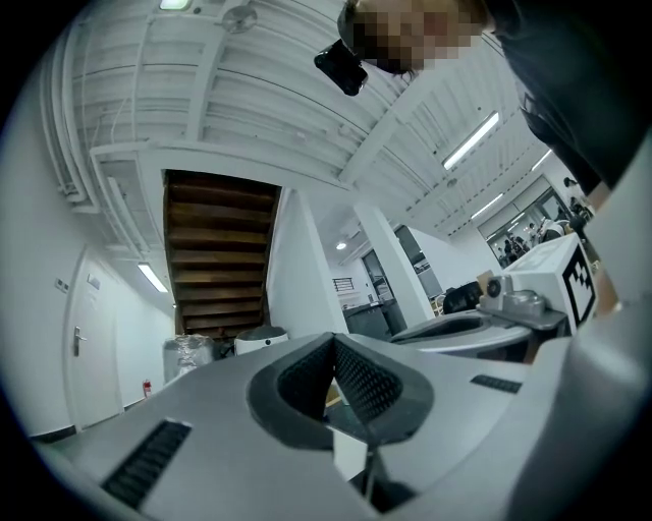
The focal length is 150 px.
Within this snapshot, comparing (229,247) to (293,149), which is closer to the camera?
(293,149)

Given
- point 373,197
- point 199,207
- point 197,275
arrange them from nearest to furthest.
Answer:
point 199,207
point 197,275
point 373,197

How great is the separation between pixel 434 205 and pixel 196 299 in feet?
14.942

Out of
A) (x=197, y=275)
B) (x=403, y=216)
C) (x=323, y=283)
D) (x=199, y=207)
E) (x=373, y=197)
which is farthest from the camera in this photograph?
(x=403, y=216)

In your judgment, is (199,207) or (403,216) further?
(403,216)

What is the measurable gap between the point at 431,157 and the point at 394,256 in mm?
1790

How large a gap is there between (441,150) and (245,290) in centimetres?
357.4

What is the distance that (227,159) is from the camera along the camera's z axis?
1.037 m

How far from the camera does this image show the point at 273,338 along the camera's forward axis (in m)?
1.304

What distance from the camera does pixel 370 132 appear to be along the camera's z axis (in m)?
1.385

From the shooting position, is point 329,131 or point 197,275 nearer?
point 329,131

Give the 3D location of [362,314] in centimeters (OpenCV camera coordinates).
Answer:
(30.4, 49.9, 129.1)

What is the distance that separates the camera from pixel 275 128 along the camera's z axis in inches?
44.70

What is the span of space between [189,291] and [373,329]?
7.199 ft

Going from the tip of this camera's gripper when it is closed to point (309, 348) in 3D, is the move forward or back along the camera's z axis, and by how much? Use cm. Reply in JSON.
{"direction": "back", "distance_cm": 2.6}

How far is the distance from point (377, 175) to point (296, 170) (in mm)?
1225

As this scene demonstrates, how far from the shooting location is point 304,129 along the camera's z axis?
1.224 metres

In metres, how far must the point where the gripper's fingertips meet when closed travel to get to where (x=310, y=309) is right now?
1.230

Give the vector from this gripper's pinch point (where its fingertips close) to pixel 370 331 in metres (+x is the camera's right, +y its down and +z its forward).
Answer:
(0.361, 0.579, 1.124)

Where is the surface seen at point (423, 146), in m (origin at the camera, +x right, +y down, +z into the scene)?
(1.325, -1.567, 1.642)

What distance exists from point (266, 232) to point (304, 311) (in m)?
1.105

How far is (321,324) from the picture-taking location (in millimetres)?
1126

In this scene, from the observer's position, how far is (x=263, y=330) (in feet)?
4.311

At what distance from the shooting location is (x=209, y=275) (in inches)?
63.36

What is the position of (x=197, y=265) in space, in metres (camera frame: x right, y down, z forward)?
(-1.561, 0.079, 1.512)

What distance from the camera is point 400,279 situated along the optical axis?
1.465 m

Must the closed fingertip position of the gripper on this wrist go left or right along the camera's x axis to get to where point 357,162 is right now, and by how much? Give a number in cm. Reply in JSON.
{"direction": "right", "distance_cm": 32.9}
